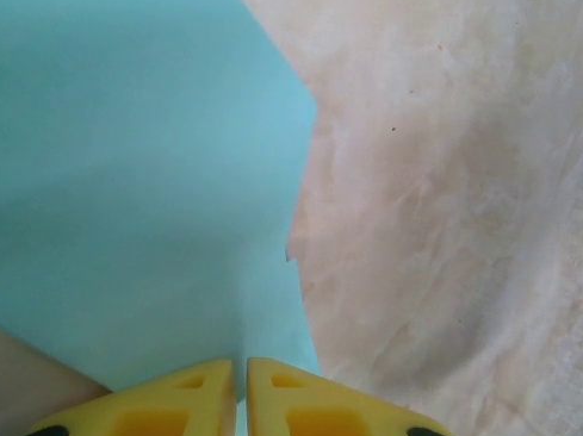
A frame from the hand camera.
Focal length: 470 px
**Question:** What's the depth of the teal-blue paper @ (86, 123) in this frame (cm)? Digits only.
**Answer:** 6.4

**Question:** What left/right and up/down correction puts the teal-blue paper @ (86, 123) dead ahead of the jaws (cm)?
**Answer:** 2.1 left, 5.4 up

